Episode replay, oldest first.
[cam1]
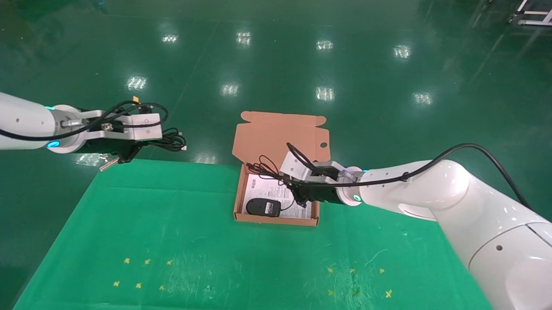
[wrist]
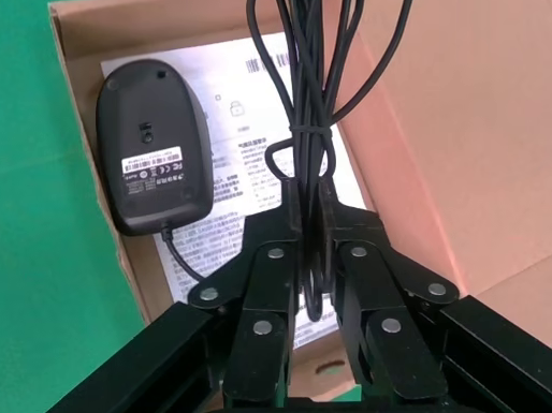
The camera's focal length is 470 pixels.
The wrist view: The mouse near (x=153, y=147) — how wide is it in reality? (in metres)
I'd put it at 0.063 meters.
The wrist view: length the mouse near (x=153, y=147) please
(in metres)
Around 0.102 meters, longest side.
